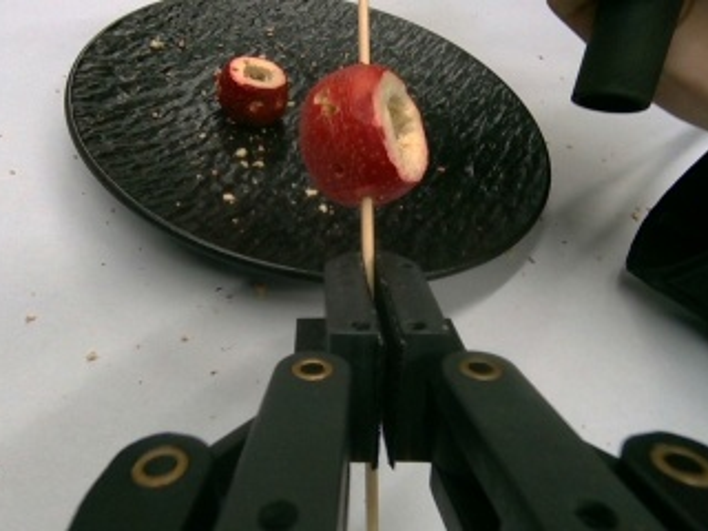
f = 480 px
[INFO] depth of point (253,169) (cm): 19
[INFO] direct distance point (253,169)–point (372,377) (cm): 13
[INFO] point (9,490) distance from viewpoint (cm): 11
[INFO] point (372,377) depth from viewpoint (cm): 8
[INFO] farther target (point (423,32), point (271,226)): point (423,32)
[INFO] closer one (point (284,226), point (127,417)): point (127,417)
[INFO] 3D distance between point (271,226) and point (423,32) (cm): 18
